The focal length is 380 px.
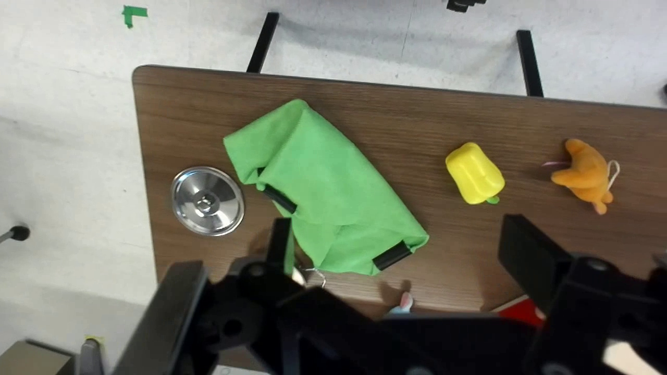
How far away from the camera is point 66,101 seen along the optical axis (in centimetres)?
117.2

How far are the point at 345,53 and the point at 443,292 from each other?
0.80 meters

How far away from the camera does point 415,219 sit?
44.7cm

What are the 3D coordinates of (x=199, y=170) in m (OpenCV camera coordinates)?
(-0.163, -0.023, 0.464)

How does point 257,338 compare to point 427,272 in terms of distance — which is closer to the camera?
point 257,338

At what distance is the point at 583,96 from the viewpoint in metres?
1.05

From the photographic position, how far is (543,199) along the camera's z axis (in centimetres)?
43.0

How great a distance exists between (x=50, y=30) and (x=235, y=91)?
3.325ft

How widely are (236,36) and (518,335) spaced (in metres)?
1.09

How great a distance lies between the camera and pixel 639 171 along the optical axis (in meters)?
0.41

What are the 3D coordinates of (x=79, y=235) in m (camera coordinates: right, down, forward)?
(-0.927, 0.169, 1.397)

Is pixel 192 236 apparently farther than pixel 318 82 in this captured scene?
Yes

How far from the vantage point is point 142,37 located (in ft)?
3.48

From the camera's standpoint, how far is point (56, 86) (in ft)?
3.79

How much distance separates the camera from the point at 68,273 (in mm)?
1484

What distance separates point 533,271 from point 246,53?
1.05m

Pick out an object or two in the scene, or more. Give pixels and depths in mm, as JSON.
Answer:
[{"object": "folded green fabric cloth", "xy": [334, 192], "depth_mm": 445}, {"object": "orange plush toy", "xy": [586, 174], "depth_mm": 383}]

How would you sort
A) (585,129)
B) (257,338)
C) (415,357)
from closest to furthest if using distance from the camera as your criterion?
(415,357) → (257,338) → (585,129)
